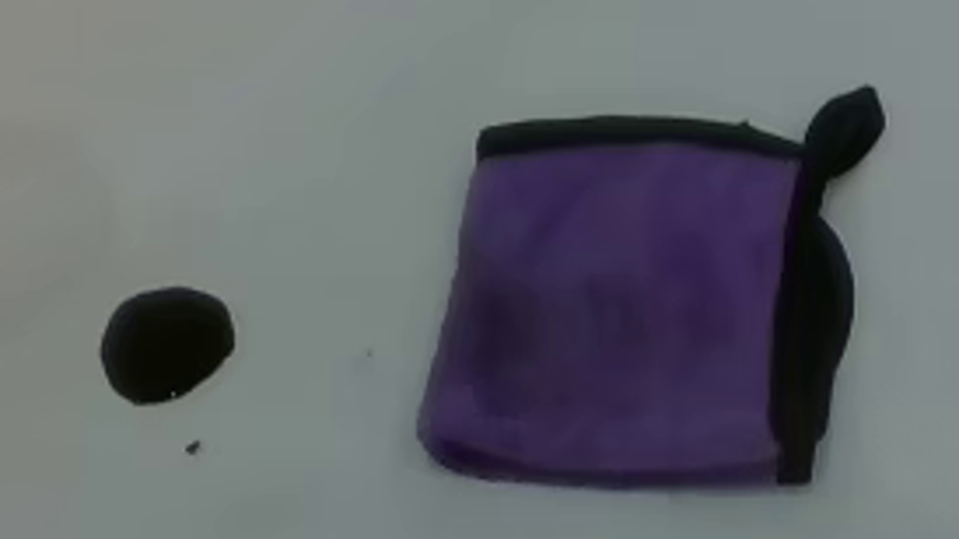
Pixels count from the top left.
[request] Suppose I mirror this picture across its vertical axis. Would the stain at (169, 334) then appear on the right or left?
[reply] Right
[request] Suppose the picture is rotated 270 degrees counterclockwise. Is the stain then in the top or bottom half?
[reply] Top
